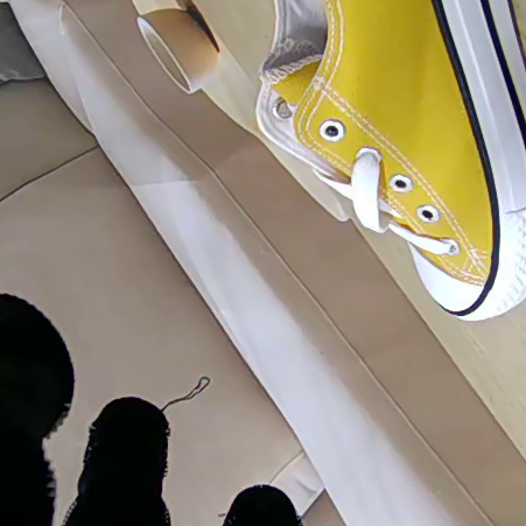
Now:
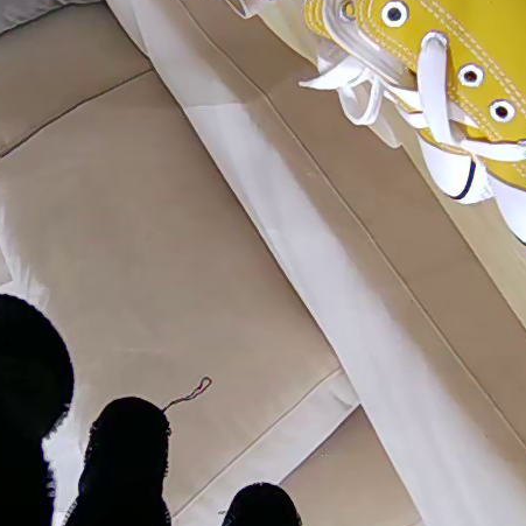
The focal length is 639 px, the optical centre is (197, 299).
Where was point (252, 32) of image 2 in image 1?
[197, 107]
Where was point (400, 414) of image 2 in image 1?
[363, 492]
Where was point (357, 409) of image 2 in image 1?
[321, 495]
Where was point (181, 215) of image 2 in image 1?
[131, 297]
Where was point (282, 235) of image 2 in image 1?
[235, 313]
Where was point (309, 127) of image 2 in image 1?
[259, 204]
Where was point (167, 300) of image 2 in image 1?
[121, 387]
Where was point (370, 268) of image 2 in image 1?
[323, 344]
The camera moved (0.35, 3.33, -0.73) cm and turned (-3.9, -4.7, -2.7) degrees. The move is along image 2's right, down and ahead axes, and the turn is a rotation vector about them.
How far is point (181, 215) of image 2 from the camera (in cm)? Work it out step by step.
In image 1: (131, 297)
Lens distortion: small
Without the rotation = (131, 297) rotated by (3.9, 4.7, 2.7) degrees = (185, 252)
Shift in y = 252 - 215 = 37 px
Pixels from centre = 252 - 299 = -47 px
Depth = (focal length · move down - pixels from centre · move ahead) / shift = (639 · 3.33 - (-47) · (-0.73)) / 37 = (2127.87 - 34.31) / 37 = 2093.56 / 37 = 56.6 cm
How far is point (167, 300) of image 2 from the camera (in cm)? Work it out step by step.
In image 1: (121, 387)
Lens distortion: small
Without the rotation = (121, 387) rotated by (3.9, 4.7, 2.7) degrees = (171, 340)
Shift in y = 340 - 300 = 40 px
Pixels from centre = 340 - 299 = 41 px
Depth = (focal length · move down - pixels from centre · move ahead) / shift = (639 · 3.33 - 41 · (-0.73)) / 40 = (2127.87 - (-29.93)) / 40 = 2157.8 / 40 = 53.9 cm
